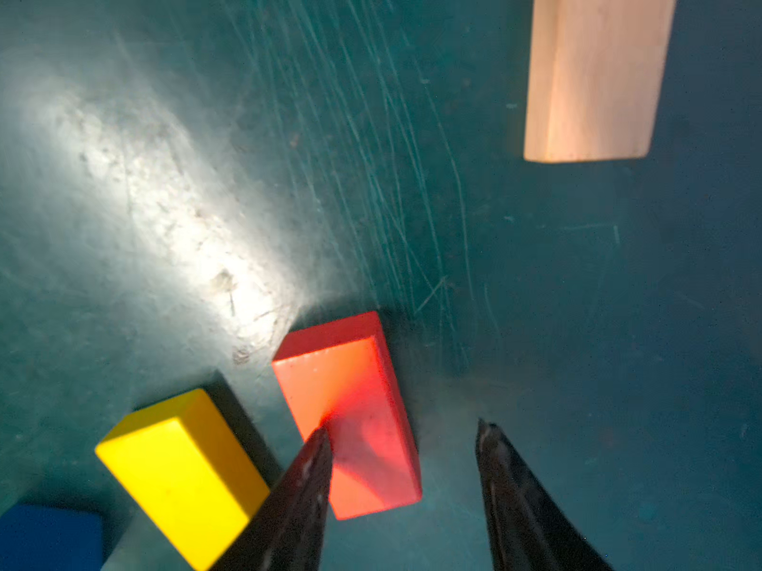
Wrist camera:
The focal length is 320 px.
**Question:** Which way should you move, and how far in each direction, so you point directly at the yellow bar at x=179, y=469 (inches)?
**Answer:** 2.9 inches left and 0.3 inches down, roughly.

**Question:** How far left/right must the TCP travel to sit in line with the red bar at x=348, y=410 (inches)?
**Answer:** 0.8 inches left, more or less.

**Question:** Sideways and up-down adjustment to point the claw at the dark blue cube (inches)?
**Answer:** Move the gripper 5.2 inches left and 1.5 inches down.

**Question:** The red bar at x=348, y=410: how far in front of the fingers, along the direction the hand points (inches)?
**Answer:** The red bar at x=348, y=410: 0.3 inches.

